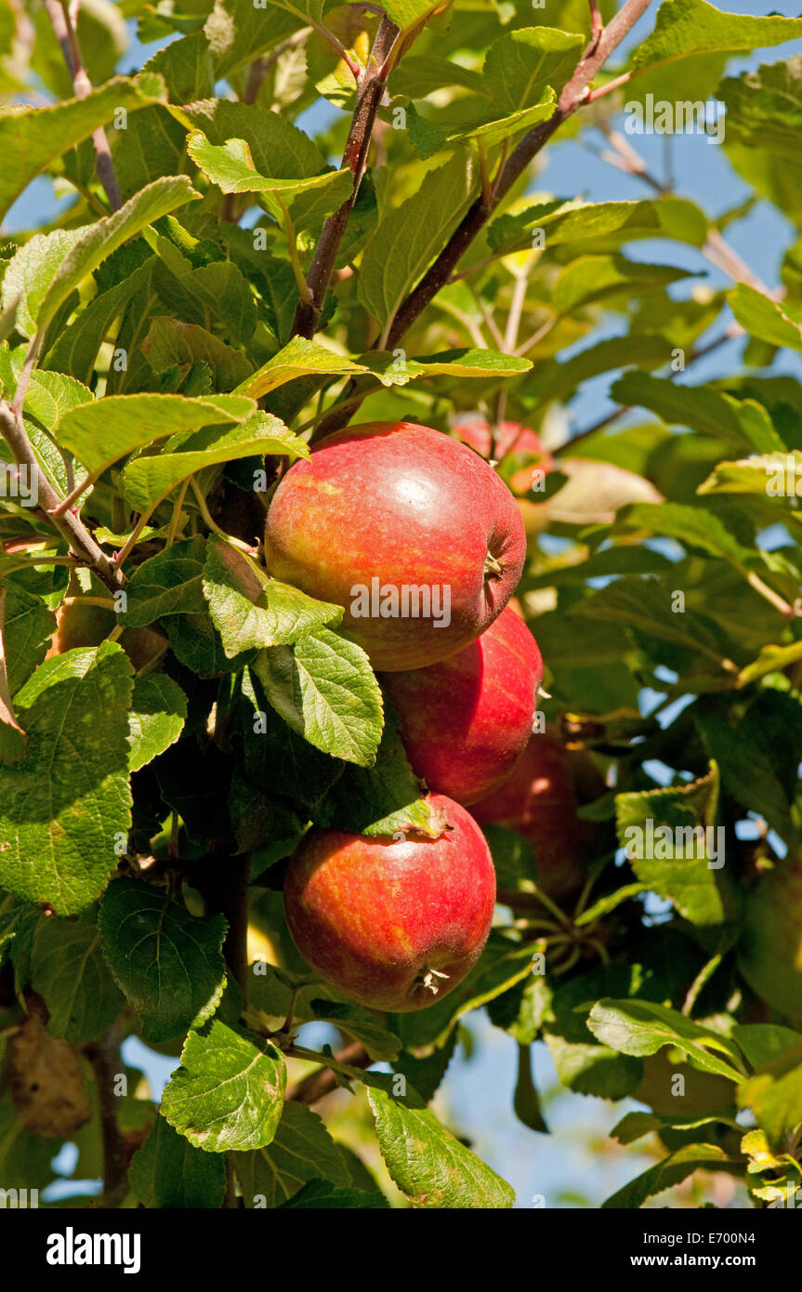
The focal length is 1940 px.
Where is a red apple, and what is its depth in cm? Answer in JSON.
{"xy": [400, 540], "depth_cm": 55.0}
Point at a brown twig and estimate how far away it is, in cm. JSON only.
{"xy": [355, 165], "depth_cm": 58.3}
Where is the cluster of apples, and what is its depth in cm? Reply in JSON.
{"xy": [436, 696], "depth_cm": 60.7}
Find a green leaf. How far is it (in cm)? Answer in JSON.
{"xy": [139, 423], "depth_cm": 50.5}
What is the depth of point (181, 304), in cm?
59.9
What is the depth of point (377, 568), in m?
0.55
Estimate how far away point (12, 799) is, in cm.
52.6
